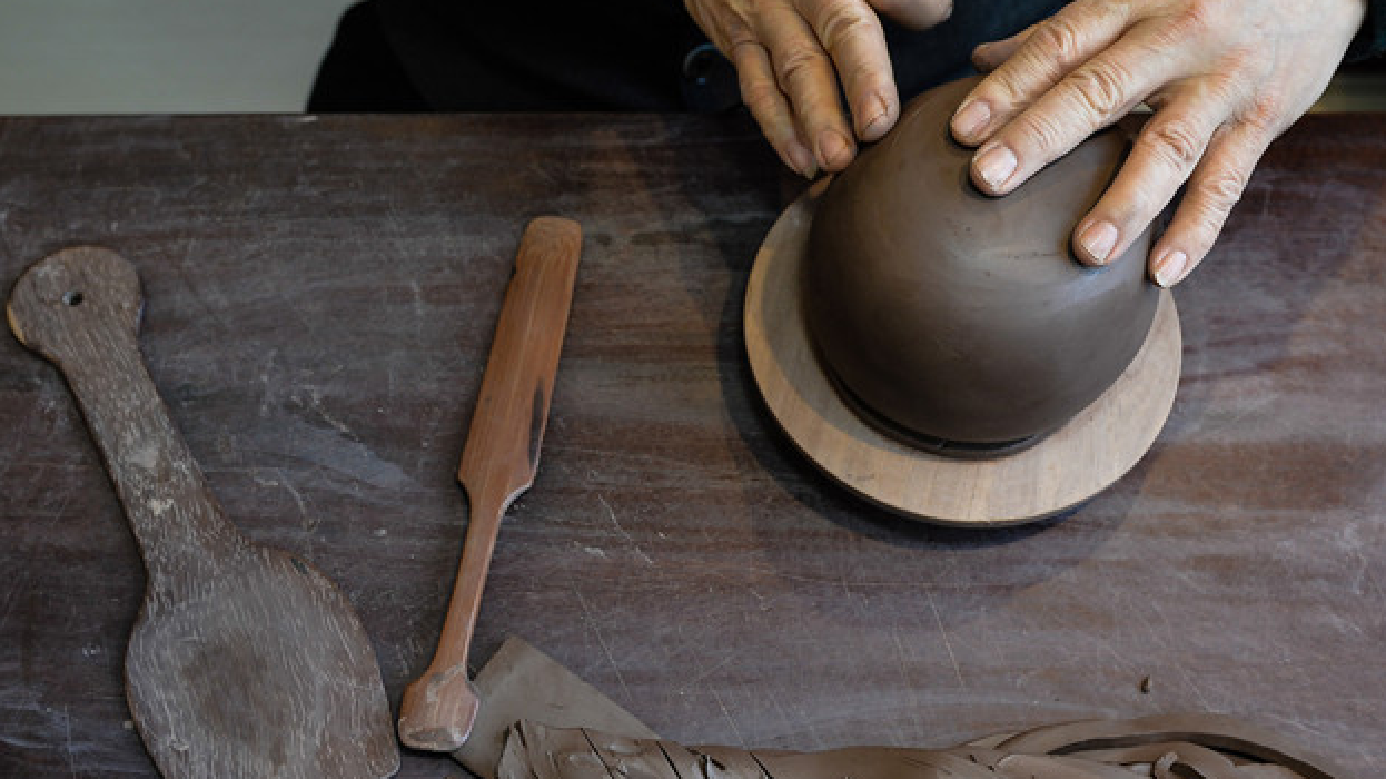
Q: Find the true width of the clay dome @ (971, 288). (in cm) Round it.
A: 12
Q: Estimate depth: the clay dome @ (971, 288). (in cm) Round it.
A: 58
